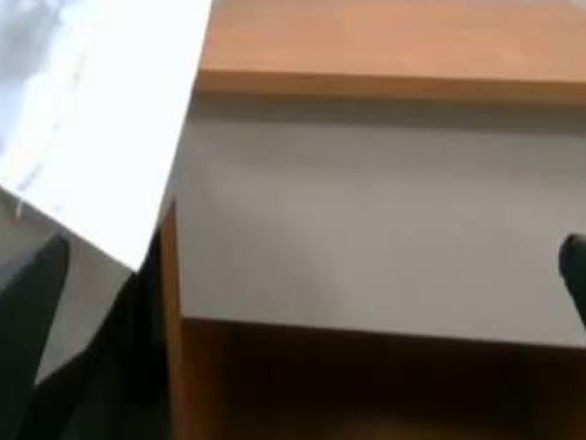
> How far apart are the table at pixel (427, 43) and the spot at pixel (141, 105) in real space, point to point?
Options: 20 in | 14 in
14 in
> For this image, determine the depth of the spot at pixel (4, 33).
Options: 14 in | 7 in | 28 in
7 in
> Q: distance between the spot at pixel (285, 391) and the spot at pixel (463, 367)?
Options: 2 in | 5 in | 10 in | 1 in
10 in
> From where the camera stands, is the table at pixel (427, 43) or the spot at pixel (285, 391) closer?
Options: the table at pixel (427, 43) | the spot at pixel (285, 391)
the table at pixel (427, 43)
> Range to the spot at pixel (229, 302)?
Options: 19 in | 10 in
19 in
> Depth to the spot at pixel (463, 367), please.
Options: 17 in | 32 in
32 in
